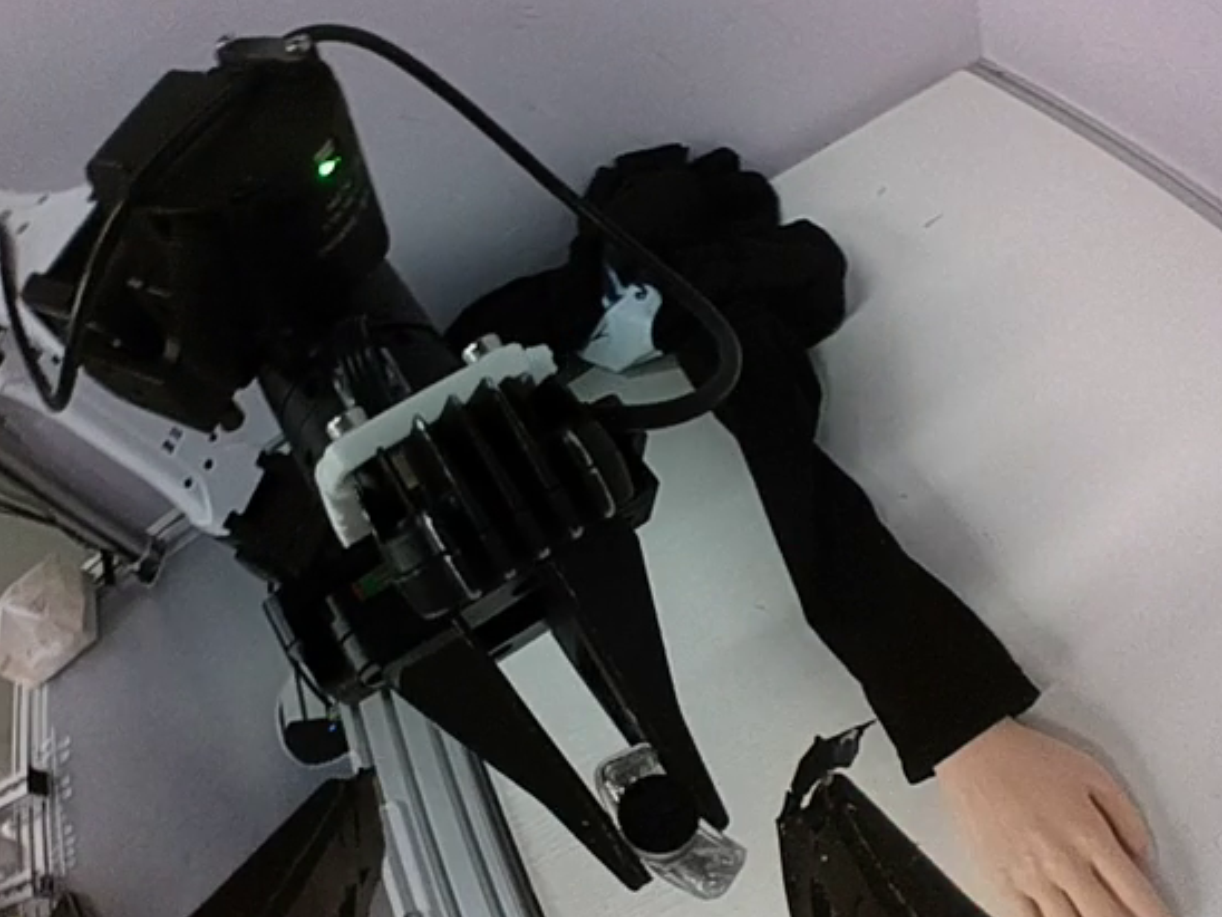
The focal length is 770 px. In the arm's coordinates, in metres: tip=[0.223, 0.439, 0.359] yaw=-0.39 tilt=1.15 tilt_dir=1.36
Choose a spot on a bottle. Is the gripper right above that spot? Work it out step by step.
Bottle: at (685, 853)
Where the gripper would land: (724, 847)
Offset right in the image: about -0.008 m
Offset up in the image: about -0.001 m
Image right, in the arm's axes = (cos(yaw), sin(yaw)) = (cos(-0.39), sin(-0.39)) = (0.925, -0.380)
Image up, in the arm's axes = (-sin(yaw), cos(yaw)) = (0.380, 0.925)
Move = offset right * image right + offset up * image up = -0.008 * (0.925, -0.380) + (-0.001) * (0.380, 0.925) = (-0.008, 0.002) m
Target = tip + move = (0.223, 0.439) + (-0.008, 0.002) = (0.215, 0.441) m
Distance to move = sqrt((-0.008)^2 + 0.002^2) = 0.008 m
Lined up (within 0.02 m)? 0.008 < 0.02, so yes
